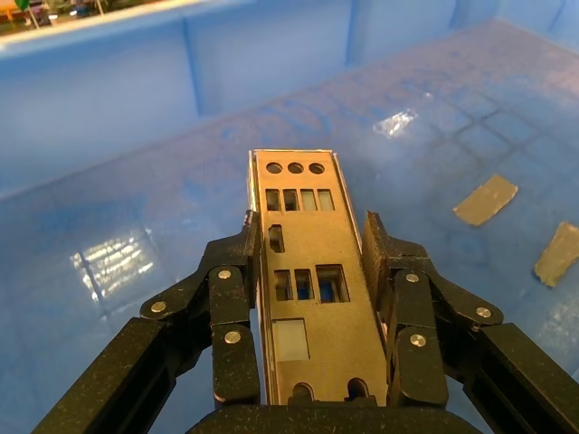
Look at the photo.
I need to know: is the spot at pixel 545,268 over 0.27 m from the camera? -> nope
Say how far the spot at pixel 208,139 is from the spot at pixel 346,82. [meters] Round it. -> approx. 0.11 m
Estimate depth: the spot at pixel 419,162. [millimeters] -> approx. 225 mm
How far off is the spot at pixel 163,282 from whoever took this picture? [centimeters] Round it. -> approx. 17 cm
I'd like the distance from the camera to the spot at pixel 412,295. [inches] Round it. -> approx. 4 in
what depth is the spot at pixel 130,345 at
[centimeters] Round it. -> approx. 9 cm
